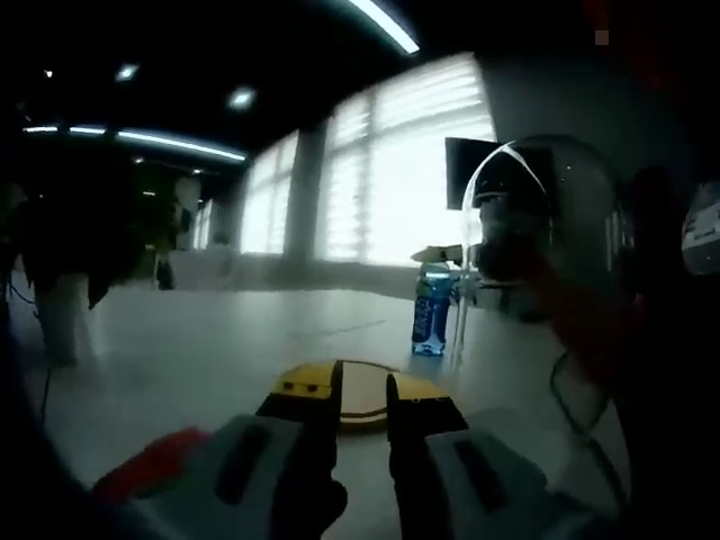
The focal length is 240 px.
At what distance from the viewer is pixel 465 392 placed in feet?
0.936

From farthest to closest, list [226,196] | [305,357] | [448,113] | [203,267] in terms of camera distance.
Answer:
[226,196], [448,113], [203,267], [305,357]

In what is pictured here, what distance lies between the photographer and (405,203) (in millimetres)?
1839

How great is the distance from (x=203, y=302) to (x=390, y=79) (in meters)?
2.587

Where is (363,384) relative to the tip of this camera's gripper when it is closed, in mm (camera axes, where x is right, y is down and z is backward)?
(0, 113, -164)

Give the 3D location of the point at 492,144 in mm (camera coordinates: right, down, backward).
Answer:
(705, -654, -1072)

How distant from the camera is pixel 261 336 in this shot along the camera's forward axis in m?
0.468

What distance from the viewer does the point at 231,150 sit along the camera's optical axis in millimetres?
3564

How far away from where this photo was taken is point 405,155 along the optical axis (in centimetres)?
184.8

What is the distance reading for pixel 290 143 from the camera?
3172 mm

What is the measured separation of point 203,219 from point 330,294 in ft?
16.414

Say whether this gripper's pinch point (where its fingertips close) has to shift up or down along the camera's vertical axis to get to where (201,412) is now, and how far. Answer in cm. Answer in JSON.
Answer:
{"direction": "down", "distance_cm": 11.3}

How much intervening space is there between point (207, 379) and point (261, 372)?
0.286 ft

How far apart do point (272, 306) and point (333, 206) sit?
1773mm

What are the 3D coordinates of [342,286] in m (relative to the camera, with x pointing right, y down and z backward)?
(-0.223, 0.233, -2.258)

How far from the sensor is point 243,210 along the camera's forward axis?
406.8cm

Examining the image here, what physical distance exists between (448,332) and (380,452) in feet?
1.608

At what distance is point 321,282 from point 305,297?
4.652 feet

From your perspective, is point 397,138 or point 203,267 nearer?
point 203,267

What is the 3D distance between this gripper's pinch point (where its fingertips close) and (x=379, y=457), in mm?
134

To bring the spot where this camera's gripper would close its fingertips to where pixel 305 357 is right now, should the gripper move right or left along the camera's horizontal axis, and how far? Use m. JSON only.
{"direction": "left", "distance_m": 0.106}

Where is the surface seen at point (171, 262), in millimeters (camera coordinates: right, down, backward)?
(-992, 4, -912)

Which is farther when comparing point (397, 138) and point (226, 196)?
point (226, 196)

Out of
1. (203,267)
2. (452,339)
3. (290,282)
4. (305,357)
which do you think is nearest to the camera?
(305,357)

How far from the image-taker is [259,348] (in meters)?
0.402

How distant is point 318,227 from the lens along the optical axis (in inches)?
100.12
